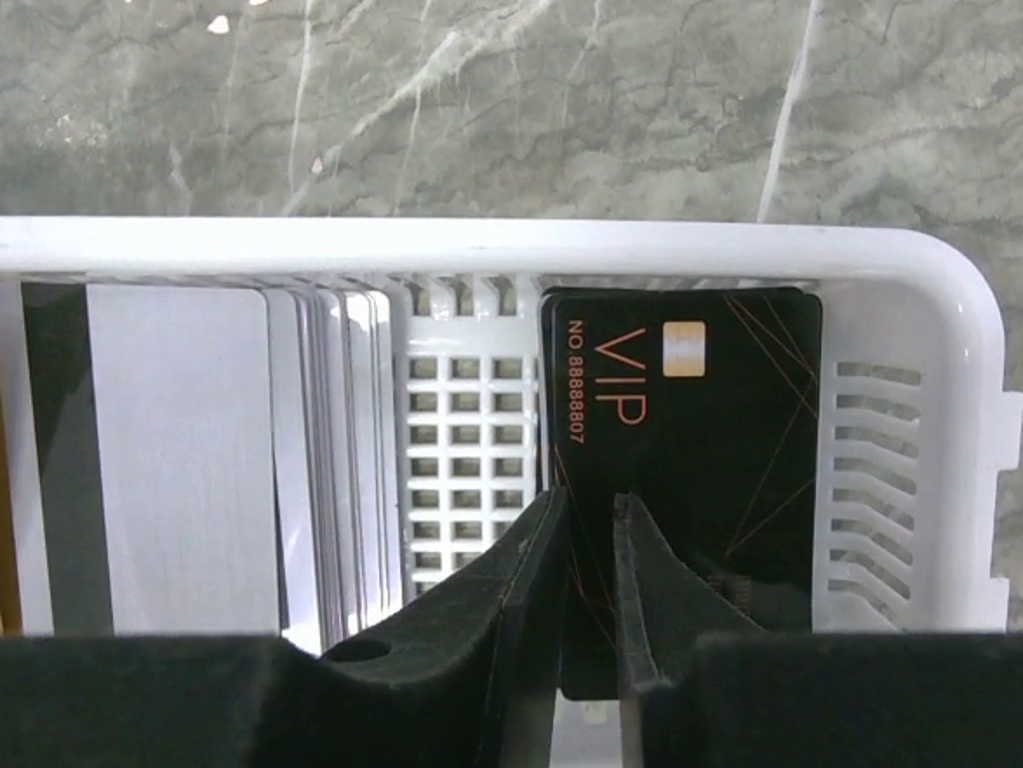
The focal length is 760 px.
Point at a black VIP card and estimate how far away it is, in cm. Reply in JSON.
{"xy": [717, 453], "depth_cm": 14.2}
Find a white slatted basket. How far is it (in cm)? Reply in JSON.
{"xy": [943, 262], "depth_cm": 12.8}
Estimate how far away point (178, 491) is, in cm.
15.3
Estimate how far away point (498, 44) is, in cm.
16.4
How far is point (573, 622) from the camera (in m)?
0.149
